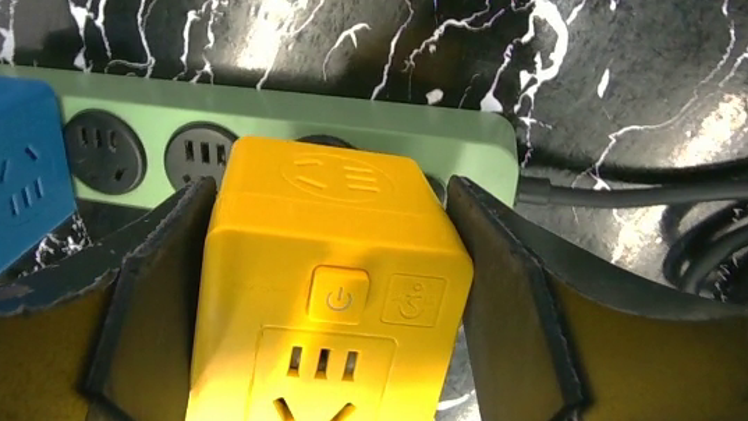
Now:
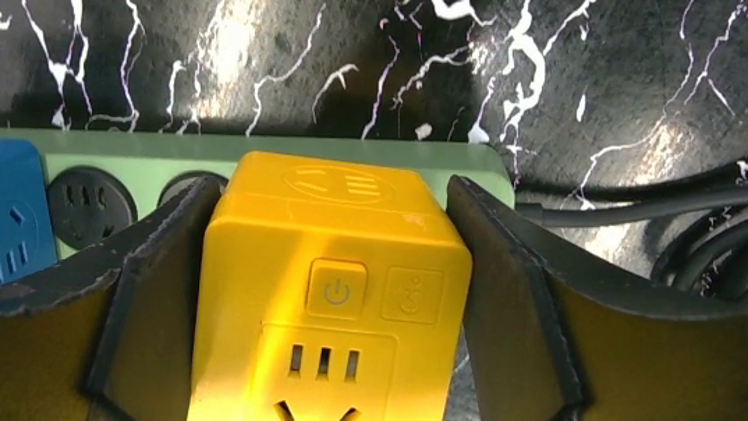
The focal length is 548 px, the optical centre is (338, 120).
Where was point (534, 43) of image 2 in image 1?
[557, 11]
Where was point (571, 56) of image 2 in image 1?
[597, 27]
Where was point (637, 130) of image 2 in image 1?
[663, 110]
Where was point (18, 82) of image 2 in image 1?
[43, 23]
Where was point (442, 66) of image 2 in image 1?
[457, 30]
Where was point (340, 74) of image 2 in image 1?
[352, 32]
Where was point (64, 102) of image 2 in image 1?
[85, 45]
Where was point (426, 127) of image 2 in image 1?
[438, 92]
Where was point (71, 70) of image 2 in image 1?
[91, 14]
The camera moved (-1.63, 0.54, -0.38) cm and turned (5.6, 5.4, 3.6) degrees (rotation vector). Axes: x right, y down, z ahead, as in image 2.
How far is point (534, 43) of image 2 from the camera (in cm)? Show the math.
Match in image 1: (557, 11)
Lens distortion: small
Corrected for the turn = (557, 11) rotated by (-5.6, -5.4, -3.6) degrees = (491, 57)
Shift in x = 491 - 534 = -43 px
Pixels from centre = 491 - 338 = 153 px
Depth = (focal length · move right - pixels from centre · move ahead) / shift = (548 · (-1.63) - 153 · (-0.38)) / (-43) = (-893.24 - (-58.14)) / (-43) = -835.1 / (-43) = 19.4 cm
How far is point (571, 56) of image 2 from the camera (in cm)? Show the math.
Match in image 1: (597, 27)
Lens distortion: small
Corrected for the turn = (597, 27) rotated by (-5.6, -5.4, -3.6) degrees = (529, 70)
Shift in x = 529 - 571 = -42 px
Pixels from centre = 529 - 338 = 191 px
Depth = (focal length · move right - pixels from centre · move ahead) / shift = (548 · (-1.63) - 191 · (-0.38)) / (-42) = (-893.24 - (-72.58)) / (-42) = -820.66 / (-42) = 19.5 cm
